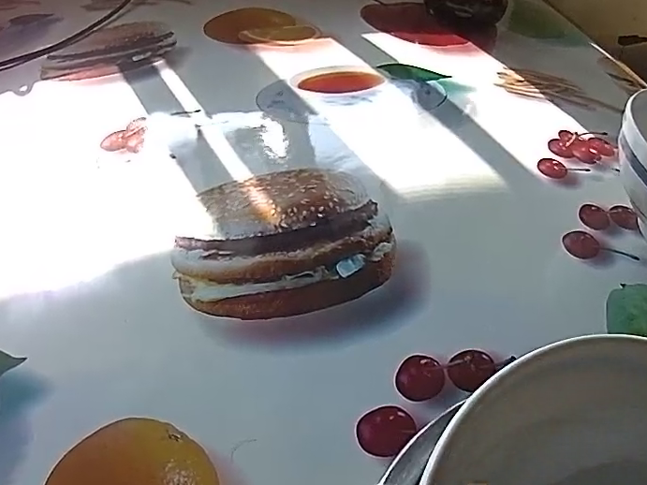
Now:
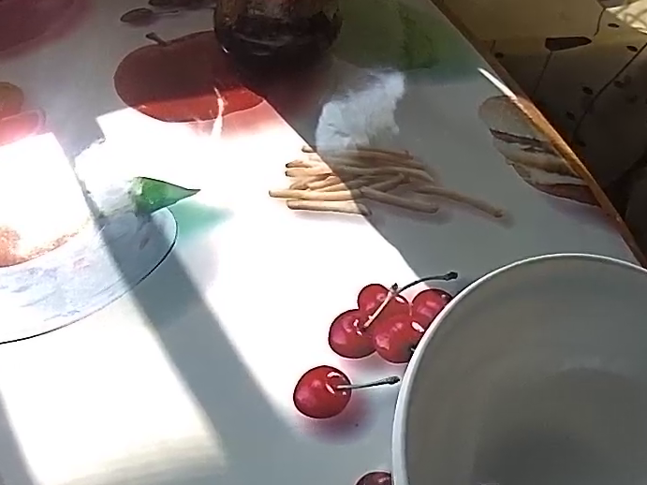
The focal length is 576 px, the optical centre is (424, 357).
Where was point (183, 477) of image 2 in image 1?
[484, 191]
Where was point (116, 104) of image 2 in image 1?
[371, 30]
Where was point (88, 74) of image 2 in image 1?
[338, 13]
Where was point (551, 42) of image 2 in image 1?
[622, 39]
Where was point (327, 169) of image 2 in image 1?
[520, 78]
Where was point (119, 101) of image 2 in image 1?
[372, 29]
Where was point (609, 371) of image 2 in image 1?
out of view
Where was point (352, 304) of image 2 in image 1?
[556, 136]
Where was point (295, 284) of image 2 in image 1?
[522, 123]
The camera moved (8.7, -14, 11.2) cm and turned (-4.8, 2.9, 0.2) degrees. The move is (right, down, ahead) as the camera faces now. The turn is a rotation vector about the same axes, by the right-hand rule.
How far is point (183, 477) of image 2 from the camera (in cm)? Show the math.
In image 1: (484, 191)
Lens distortion: too large to triangulate
Estimated depth ~ 15.6 cm
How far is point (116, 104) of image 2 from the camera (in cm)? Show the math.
In image 1: (371, 30)
Lens distortion: too large to triangulate
Estimated depth ~ 21.9 cm
